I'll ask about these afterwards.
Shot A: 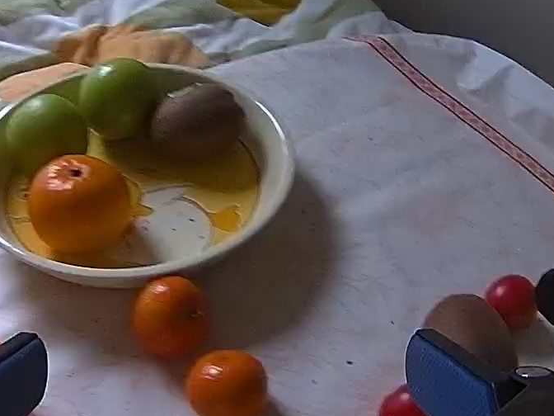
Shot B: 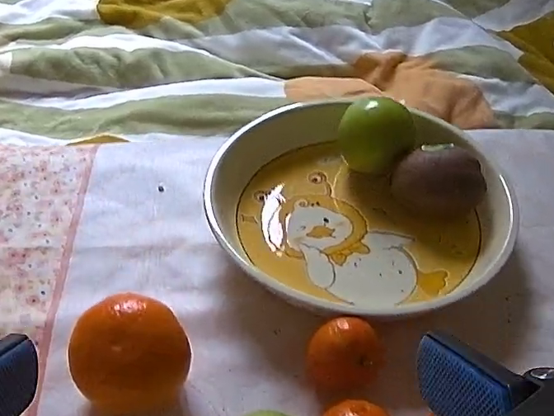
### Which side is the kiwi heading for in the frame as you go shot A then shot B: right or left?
Right

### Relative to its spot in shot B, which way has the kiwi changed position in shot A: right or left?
Left

